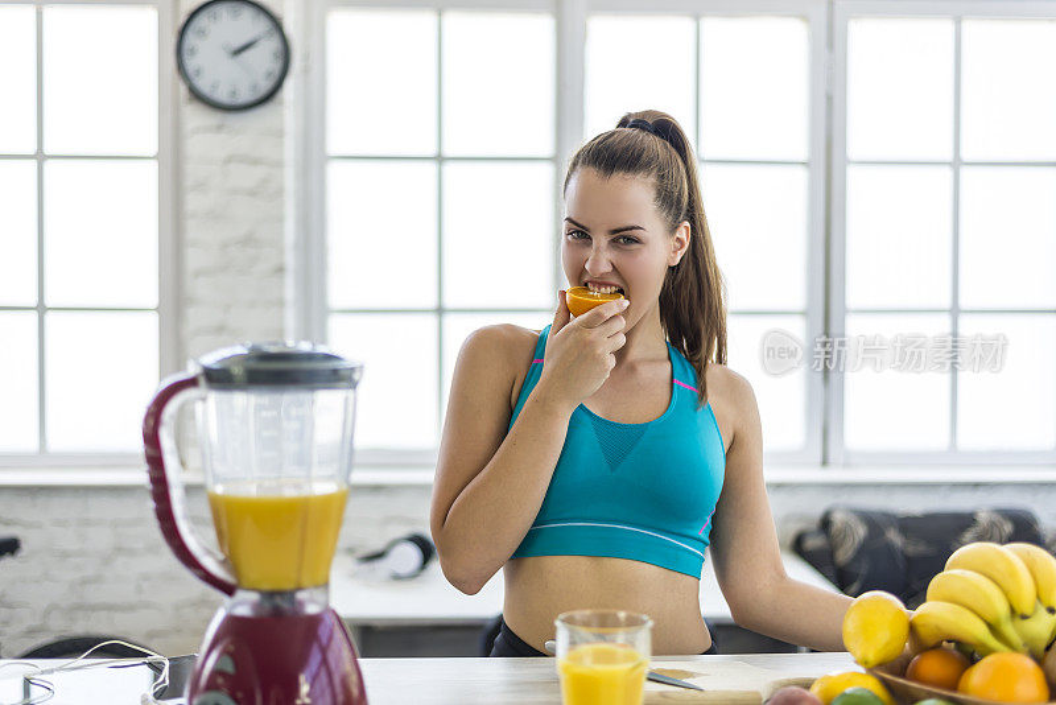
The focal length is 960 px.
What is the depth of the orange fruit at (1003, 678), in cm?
83.1
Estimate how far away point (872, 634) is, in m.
0.91
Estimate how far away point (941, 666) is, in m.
0.90
